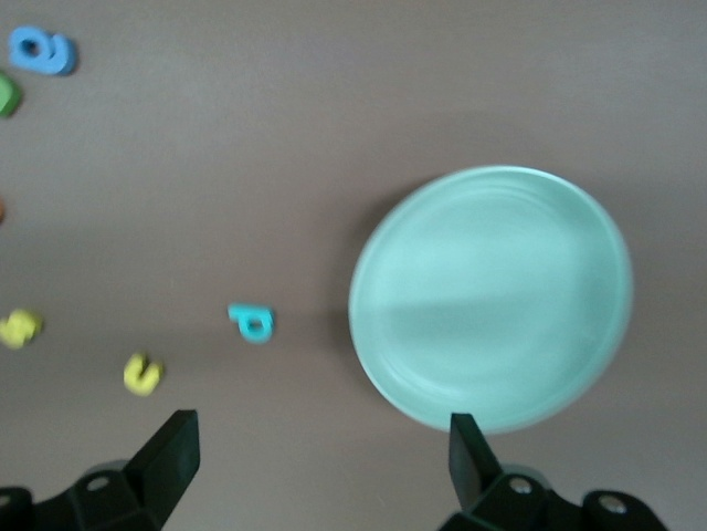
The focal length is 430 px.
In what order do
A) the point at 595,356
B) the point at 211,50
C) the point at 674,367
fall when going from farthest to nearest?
the point at 674,367
the point at 595,356
the point at 211,50

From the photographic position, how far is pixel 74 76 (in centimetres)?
27.3

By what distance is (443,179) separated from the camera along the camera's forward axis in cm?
27.2

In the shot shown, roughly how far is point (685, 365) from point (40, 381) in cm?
52.1

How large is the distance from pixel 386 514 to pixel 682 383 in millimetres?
278

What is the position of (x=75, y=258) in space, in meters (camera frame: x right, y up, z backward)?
(-0.202, 0.006, -0.305)

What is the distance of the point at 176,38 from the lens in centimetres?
26.9

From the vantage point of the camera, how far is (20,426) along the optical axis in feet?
1.12

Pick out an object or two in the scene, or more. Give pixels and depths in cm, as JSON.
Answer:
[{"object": "green plate", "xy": [491, 300], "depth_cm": 32.2}]

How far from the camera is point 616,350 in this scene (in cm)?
34.5

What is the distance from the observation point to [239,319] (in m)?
0.32

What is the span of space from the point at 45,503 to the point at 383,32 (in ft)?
0.94

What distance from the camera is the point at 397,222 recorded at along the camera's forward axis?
0.29m

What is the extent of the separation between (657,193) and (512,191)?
0.377ft

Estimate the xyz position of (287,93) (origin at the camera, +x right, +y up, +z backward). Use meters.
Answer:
(-0.045, 0.115, -0.281)

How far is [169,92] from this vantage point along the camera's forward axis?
278mm

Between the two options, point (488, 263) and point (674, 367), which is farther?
point (674, 367)

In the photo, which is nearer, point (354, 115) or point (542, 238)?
point (354, 115)
